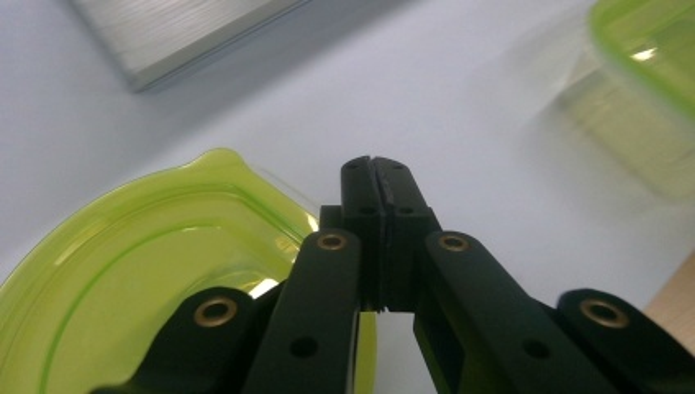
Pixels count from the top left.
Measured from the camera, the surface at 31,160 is nineteen centimetres away.
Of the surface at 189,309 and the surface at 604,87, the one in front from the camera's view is the surface at 189,309.
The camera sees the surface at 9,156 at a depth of nineteen centimetres.
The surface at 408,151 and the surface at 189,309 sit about fifteen centimetres from each other.
